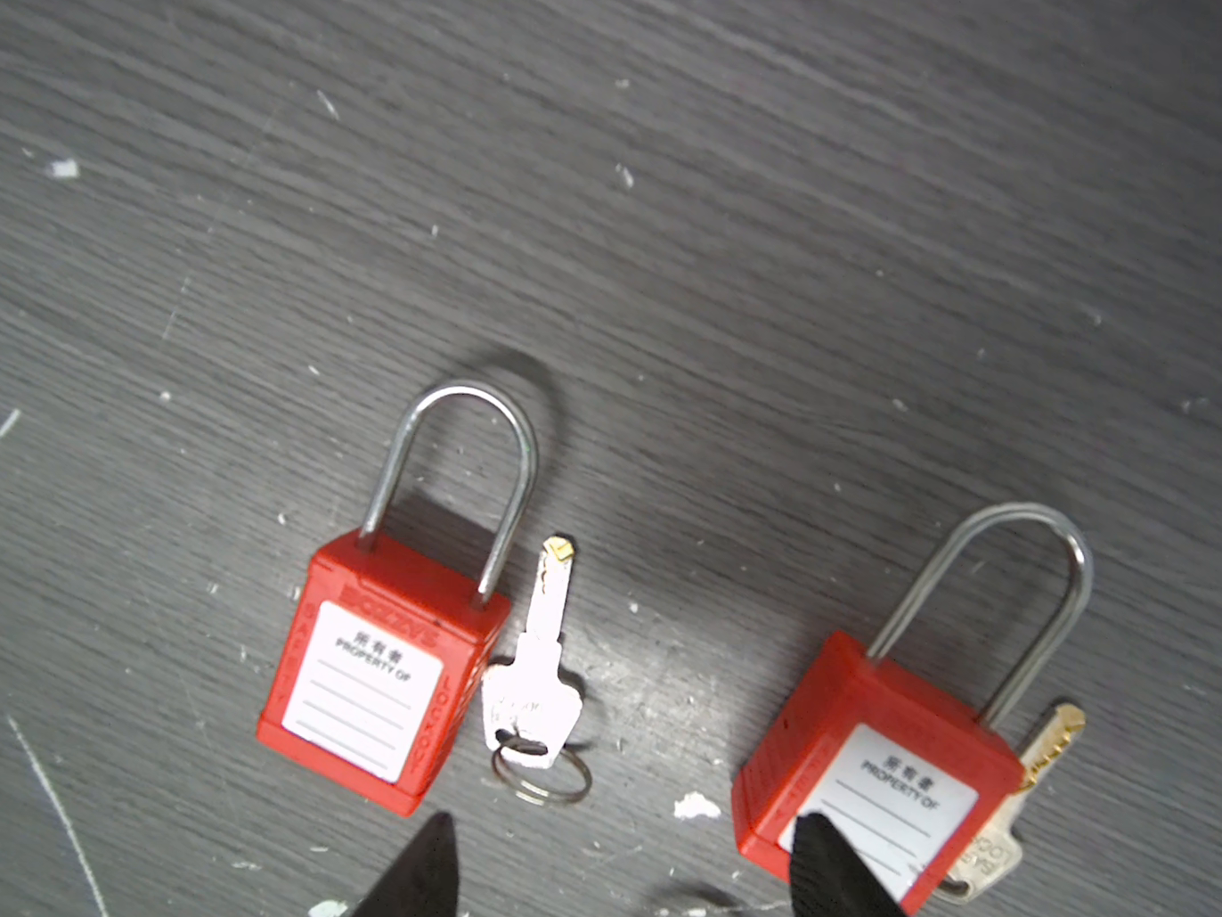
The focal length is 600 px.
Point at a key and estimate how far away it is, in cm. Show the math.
Position in the image: (991, 856)
Edge pixels: (961, 904), (1081, 710)
Size in pixels = sqrt((1081 - 961)^2 + (904 - 710)^2) = 228 px
Real size ≈ 5.2 cm
Depth = focal length * real size / size in pixels = 600 * 5.2 / 228 = 13.7 cm
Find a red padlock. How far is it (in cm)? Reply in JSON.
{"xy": [878, 752], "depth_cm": 11.6}
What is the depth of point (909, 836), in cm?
11.9
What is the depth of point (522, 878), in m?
0.154
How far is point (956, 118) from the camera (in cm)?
11.0
